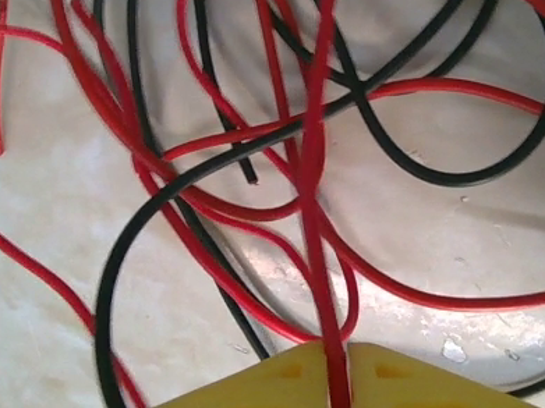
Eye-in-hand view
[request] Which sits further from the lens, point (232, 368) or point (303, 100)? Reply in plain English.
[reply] Point (232, 368) is deeper.
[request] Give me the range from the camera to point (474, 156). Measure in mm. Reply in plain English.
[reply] Point (474, 156) sits about 141 mm away.
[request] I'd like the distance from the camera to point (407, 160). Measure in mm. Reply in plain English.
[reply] Depth: 144 mm.
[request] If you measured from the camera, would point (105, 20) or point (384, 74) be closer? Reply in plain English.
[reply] Should be point (384, 74).
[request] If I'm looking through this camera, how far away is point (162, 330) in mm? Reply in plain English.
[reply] Roughly 196 mm from the viewpoint.
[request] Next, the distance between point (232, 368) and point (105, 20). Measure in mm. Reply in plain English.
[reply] My estimate is 120 mm.
